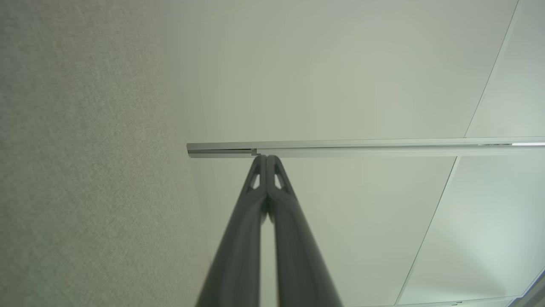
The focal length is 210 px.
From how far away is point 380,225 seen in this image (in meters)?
0.941

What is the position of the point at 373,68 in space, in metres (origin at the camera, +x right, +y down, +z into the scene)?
(0.315, -0.239, 0.652)

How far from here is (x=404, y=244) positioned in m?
0.988

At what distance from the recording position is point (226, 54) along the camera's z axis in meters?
0.632

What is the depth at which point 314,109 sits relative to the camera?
2.328 ft

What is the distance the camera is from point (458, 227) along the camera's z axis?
3.094 ft

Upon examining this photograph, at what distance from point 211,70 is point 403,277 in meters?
1.382

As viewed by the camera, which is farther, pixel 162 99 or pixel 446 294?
pixel 446 294

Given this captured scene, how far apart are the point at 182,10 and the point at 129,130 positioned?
50.0 cm

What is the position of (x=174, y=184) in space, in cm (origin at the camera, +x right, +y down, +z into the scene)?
(-16.8, 6.9, 35.2)

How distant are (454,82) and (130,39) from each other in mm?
885

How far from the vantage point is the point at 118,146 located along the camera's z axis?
219 mm

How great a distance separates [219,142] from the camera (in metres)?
0.755

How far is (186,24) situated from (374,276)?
55.07 inches

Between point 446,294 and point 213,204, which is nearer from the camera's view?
point 213,204

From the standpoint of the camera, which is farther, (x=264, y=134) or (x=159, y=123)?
(x=264, y=134)

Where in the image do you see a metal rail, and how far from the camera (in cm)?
(362, 147), 77.6 cm

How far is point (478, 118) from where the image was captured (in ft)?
2.363
